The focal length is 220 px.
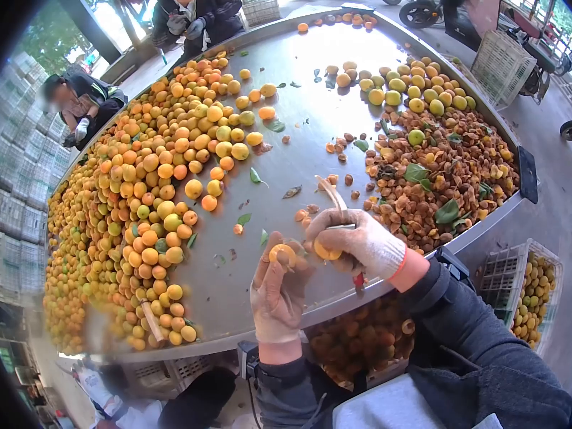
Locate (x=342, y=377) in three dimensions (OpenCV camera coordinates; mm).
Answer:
(156, 482, 499)

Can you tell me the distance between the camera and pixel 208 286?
1.509 ft

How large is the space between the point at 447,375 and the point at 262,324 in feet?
0.86

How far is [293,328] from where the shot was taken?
271mm

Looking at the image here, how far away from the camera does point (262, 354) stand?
27.1cm

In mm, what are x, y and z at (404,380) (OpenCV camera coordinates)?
(175, 259, 229)

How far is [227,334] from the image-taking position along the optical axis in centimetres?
41.1

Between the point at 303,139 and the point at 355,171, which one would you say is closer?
the point at 355,171

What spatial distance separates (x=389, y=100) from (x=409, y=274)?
475 mm

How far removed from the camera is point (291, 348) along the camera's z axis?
0.27 m

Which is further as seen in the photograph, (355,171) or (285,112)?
(285,112)

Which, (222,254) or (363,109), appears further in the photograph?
(363,109)

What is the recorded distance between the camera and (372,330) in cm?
49.3

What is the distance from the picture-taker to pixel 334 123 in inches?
20.15

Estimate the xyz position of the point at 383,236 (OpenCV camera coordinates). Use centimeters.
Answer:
(12.1, 2.7, 25.5)

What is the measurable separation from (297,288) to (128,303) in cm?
51.3

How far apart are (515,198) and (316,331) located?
2.186 feet

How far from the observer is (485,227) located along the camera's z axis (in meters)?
0.33

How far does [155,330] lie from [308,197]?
476 mm

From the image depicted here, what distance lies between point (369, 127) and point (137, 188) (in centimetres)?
64.6

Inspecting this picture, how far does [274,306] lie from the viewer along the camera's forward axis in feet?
0.89
